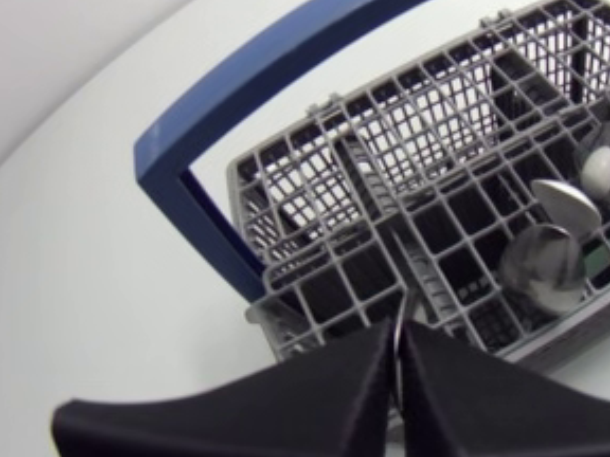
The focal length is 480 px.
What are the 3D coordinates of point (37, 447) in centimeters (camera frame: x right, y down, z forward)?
(-22.7, 17.5, 32.0)

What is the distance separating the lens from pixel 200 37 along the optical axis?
0.610 m

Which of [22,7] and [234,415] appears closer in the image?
[234,415]

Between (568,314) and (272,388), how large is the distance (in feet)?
0.531

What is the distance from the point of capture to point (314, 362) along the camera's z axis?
78 mm

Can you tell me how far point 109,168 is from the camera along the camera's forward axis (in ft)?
1.842

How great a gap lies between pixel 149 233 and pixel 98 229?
0.088 metres

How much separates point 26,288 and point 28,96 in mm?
337

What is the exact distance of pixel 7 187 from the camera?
2.232 feet

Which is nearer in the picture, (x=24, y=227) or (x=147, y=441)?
(x=147, y=441)

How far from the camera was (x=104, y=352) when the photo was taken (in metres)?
0.435

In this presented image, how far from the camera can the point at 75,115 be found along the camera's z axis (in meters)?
0.665

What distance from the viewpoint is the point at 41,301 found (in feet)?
1.683

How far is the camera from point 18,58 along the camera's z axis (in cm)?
63.1

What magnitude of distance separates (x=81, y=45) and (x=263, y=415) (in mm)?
773

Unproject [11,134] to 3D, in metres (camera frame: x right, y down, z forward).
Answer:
(-0.516, -0.152, 0.709)

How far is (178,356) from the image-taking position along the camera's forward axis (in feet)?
1.311

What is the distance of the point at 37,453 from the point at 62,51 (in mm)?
592

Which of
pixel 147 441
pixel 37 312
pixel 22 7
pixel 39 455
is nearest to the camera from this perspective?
pixel 147 441

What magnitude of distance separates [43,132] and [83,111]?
0.104 metres

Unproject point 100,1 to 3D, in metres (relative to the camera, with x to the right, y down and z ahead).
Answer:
(-0.329, -0.338, 0.633)

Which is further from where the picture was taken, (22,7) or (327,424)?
(22,7)

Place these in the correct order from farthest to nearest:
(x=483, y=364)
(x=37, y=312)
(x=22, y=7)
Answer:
1. (x=22, y=7)
2. (x=37, y=312)
3. (x=483, y=364)
